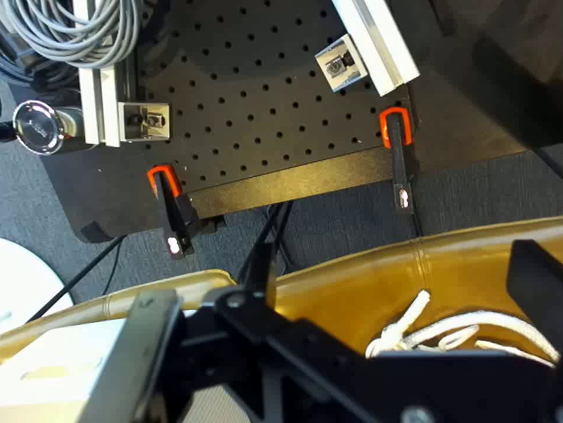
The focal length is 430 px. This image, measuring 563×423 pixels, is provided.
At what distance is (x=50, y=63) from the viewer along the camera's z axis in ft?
1.754

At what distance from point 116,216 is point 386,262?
14.58 inches

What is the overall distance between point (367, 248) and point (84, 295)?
1053mm

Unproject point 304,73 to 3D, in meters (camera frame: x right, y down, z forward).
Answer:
(0.026, -0.155, 0.483)

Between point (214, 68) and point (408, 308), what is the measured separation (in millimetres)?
372

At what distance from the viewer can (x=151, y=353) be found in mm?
97

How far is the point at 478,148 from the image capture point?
47.2 cm

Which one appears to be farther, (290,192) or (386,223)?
(386,223)

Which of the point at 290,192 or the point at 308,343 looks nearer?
the point at 308,343

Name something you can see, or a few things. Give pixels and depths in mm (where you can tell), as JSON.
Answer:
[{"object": "rope", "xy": [481, 320]}, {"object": "black perforated table", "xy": [247, 118], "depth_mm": 519}]

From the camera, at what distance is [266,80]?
497 mm

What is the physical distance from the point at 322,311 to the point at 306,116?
0.247 m

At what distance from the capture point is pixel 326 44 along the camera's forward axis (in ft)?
1.532

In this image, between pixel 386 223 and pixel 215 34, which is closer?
pixel 215 34

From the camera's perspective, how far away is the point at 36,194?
1.523 m

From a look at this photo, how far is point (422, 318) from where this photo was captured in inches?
20.79

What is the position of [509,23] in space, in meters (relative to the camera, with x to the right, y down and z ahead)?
(0.234, -0.194, 0.426)

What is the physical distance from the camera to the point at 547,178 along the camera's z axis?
1.161 m
